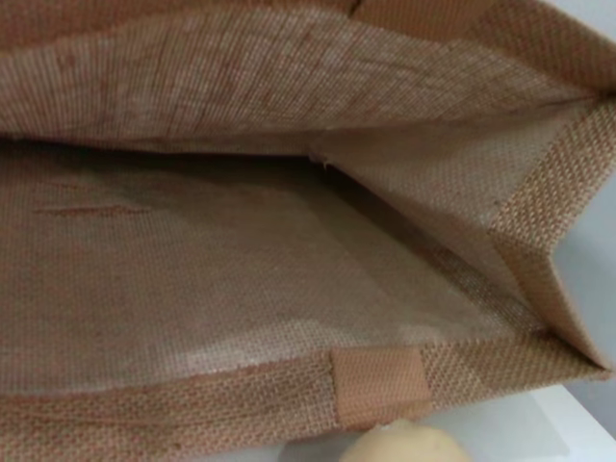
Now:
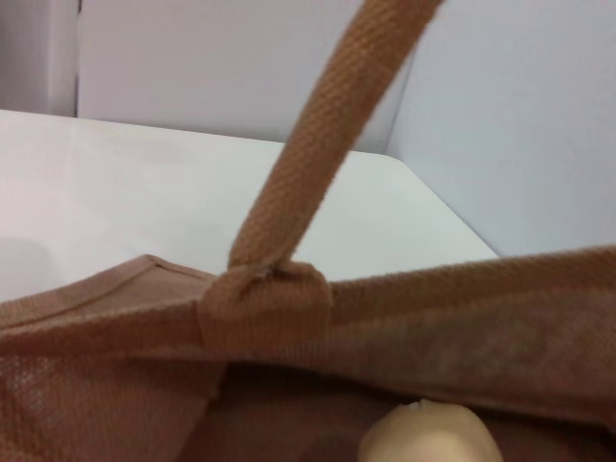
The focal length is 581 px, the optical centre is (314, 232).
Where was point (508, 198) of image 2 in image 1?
out of view
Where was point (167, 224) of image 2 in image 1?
out of view
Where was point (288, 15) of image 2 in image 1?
out of view
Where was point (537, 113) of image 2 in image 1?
out of view
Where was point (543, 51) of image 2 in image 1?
out of view
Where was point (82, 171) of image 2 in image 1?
out of view
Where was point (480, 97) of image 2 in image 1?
out of view
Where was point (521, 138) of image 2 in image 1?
out of view
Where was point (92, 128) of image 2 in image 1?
out of view
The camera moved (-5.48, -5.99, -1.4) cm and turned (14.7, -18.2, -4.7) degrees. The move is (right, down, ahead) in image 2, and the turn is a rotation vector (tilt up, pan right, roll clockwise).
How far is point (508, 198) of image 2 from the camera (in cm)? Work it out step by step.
In image 1: out of view, so can't triangulate
Depth by eye ≈ 56.0 cm
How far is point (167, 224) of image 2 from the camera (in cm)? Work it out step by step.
In image 1: out of view, so can't triangulate
Depth by eye ≈ 47.8 cm
